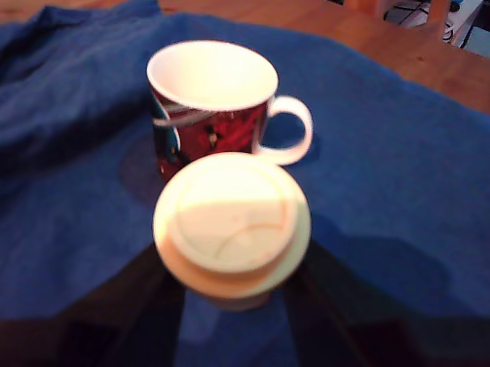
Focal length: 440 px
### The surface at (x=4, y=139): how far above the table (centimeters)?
3.1 centimeters.

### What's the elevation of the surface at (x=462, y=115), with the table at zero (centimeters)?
2.8 centimeters.

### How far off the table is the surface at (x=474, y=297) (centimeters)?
0.0 centimeters.

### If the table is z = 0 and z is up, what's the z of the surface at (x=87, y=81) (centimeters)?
3.7 centimeters.

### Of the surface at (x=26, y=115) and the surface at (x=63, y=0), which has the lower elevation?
The surface at (x=63, y=0).

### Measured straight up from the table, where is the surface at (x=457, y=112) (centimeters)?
2.8 centimeters.

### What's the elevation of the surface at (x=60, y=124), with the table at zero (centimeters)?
2.9 centimeters.

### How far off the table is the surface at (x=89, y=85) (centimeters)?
3.6 centimeters.

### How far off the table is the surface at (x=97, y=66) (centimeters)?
3.8 centimeters.

